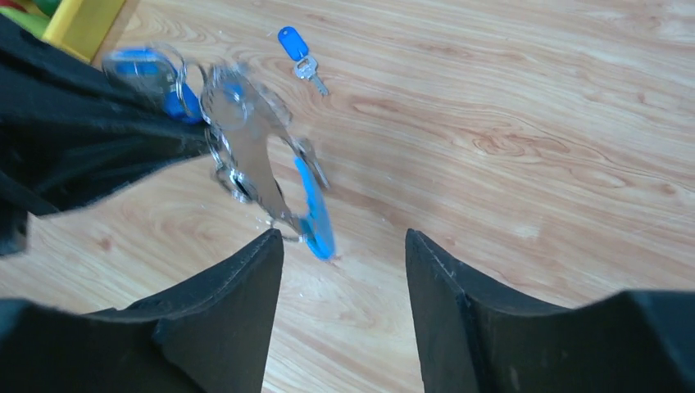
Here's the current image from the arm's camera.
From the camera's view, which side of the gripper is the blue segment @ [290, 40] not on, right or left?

right

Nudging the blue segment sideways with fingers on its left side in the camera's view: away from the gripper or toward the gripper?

toward the gripper

